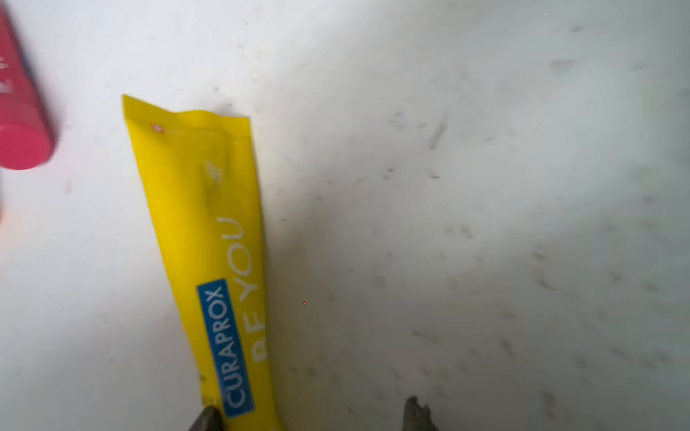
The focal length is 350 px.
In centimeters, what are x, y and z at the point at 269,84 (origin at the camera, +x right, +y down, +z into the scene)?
(-2.7, -4.3, 12.0)

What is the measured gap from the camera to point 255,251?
0.106 metres

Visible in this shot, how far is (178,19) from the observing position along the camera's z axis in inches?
5.56

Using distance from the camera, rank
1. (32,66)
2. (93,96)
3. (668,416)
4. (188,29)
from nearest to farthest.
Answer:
(668,416)
(188,29)
(93,96)
(32,66)

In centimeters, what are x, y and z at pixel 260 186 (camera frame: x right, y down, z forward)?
(-3.0, -0.9, 11.8)

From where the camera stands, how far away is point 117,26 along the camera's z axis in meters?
0.157

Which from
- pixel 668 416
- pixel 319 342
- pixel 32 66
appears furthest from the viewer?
pixel 32 66

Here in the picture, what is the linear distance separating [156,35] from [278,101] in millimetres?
75

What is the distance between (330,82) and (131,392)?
0.136m

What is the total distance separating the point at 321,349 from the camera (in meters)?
0.105

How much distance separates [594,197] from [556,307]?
0.025 m

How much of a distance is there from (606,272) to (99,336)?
0.178m

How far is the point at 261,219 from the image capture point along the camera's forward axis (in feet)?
0.382

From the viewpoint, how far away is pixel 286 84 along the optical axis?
0.118m

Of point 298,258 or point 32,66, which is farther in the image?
point 32,66

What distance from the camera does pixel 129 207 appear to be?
140mm

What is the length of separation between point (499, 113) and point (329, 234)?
5.5cm

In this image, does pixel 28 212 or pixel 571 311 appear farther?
pixel 28 212

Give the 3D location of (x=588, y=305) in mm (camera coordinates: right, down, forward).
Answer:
(54, 19, 84)

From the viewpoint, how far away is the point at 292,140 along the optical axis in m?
0.115

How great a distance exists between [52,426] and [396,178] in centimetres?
18.7

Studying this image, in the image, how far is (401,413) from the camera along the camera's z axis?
0.315ft

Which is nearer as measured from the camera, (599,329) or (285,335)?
(599,329)
